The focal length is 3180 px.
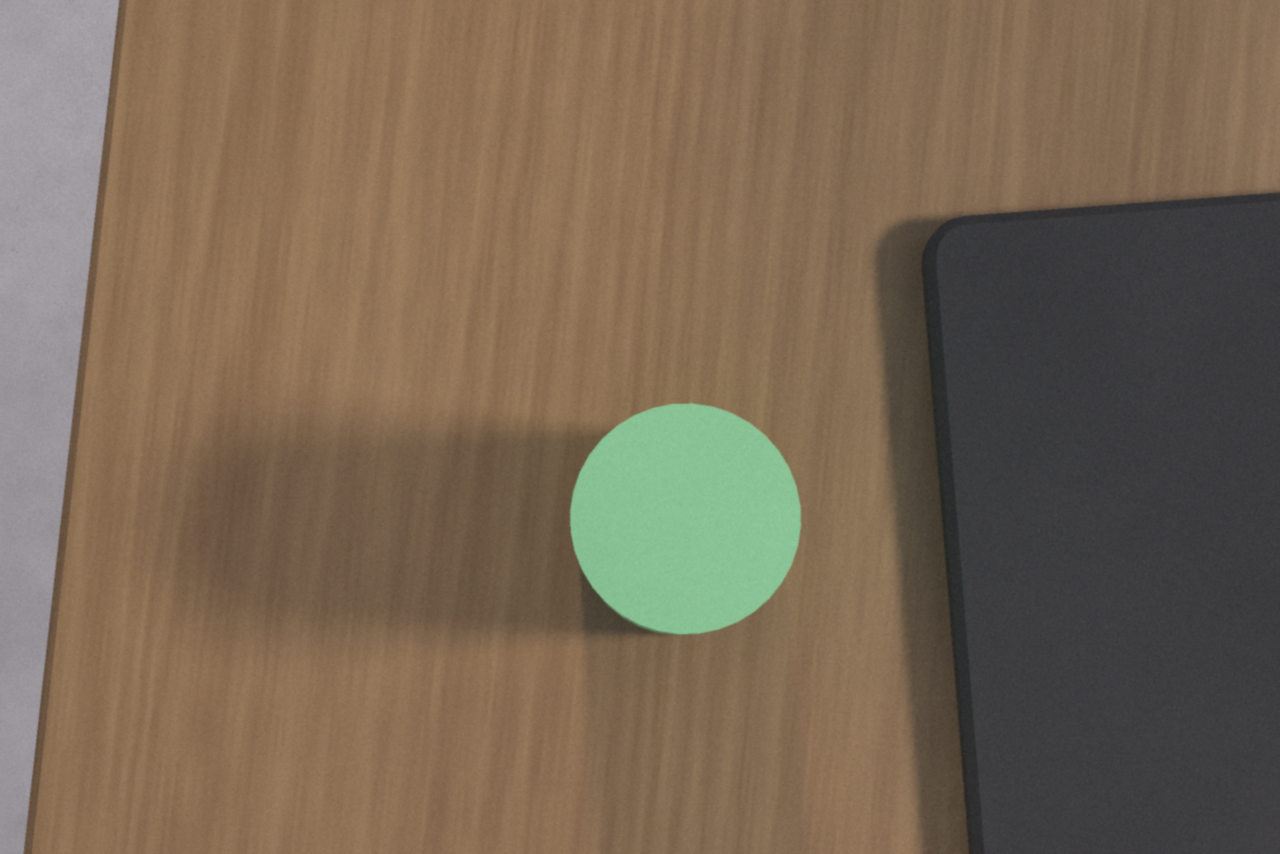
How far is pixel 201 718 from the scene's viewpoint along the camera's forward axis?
24.69 inches

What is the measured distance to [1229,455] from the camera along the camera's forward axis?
24.37 inches

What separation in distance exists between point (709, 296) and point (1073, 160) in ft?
0.255

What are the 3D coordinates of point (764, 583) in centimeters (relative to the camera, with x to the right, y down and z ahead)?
(2.2, 2.7, 55.4)

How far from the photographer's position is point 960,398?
620 mm

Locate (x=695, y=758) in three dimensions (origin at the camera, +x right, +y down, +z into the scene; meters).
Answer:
(0.011, 0.065, 0.627)

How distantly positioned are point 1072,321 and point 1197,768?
9.0 centimetres

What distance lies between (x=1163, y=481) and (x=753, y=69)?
0.378 ft

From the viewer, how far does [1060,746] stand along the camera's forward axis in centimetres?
61.5

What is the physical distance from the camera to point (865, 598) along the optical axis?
62.9cm

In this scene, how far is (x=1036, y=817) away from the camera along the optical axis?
2.015ft

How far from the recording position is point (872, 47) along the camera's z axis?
636mm

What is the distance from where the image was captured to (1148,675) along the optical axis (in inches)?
24.25

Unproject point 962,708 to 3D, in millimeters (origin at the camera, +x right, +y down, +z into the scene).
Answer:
(63, 55, 617)

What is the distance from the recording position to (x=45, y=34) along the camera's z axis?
4.392 feet

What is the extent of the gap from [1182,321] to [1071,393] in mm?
26

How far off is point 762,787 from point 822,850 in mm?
17

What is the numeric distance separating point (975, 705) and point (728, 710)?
4.9 centimetres
